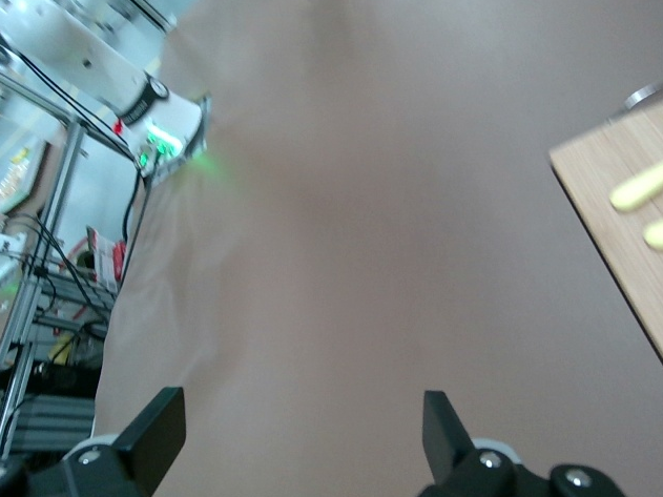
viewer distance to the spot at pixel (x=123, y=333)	0.82 metres
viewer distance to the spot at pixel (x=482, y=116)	0.52 metres
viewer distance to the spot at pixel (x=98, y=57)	0.77 metres
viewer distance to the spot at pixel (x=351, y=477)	0.44 metres
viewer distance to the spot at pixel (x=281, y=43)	0.90 metres
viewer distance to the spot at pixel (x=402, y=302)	0.49 metres
